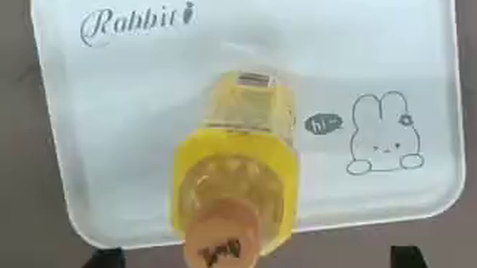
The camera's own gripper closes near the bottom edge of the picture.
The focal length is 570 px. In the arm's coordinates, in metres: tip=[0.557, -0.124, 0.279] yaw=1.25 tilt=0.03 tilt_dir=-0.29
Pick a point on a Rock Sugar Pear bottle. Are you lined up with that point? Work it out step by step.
Rock Sugar Pear bottle: pixel (237, 179)
Spot straight below the gripper: (276, 133)
Gap right in the image ≈ -0.016 m
Gap up in the image ≈ -0.009 m
Image right, in the arm's axes = (cos(yaw), sin(yaw)) = (cos(1.25), sin(1.25)) = (0.315, 0.949)
Image up, in the arm's axes = (-sin(yaw), cos(yaw)) = (-0.949, 0.315)
Move = gap right × image right + gap up × image up = -0.016 × (0.315, 0.949) + (-0.009) × (-0.949, 0.315) = (0.004, -0.018) m
Target = tip + move = (0.557, -0.124) + (0.004, -0.018) = (0.561, -0.142) m
Distance to move = √(0.004² + (-0.018)²) = 0.018 m
Lined up (within 0.02 m)? 0.018 < 0.02, so yes
